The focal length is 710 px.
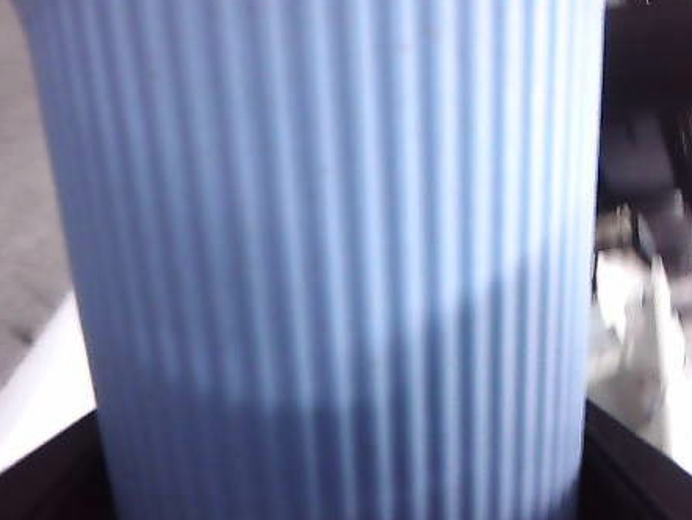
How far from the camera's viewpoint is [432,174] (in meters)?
0.061

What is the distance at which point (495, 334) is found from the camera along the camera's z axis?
2.66 inches

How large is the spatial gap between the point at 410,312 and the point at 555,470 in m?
0.029

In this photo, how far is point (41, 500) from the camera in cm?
7.9

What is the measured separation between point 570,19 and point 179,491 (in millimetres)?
59

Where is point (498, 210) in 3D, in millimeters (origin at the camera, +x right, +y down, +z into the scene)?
(14, -4, 64)

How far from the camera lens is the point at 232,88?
0.057m

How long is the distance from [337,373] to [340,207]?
0.015 meters

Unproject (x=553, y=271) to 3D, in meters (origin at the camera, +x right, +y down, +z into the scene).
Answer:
(0.020, 0.001, 0.070)

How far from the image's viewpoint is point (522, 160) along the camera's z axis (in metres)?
0.064

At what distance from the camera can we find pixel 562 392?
0.252 ft

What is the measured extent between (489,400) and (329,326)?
0.018 metres

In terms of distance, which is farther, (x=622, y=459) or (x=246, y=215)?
(x=622, y=459)

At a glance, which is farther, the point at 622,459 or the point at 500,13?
the point at 622,459

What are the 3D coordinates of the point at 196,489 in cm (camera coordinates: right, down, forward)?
(-1.5, 2.3, 7.1)

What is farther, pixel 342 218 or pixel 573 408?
pixel 573 408

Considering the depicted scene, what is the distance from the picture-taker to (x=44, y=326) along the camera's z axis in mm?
291

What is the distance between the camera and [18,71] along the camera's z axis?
0.299 metres

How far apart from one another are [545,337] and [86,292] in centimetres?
4.6

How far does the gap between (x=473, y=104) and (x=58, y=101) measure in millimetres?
38

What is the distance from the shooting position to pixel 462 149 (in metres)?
0.061
